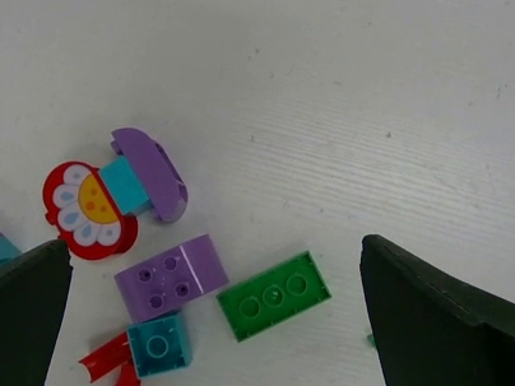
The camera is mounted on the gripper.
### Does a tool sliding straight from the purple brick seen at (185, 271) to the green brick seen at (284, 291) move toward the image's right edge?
Yes

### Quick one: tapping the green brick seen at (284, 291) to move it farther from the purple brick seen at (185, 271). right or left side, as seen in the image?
Left

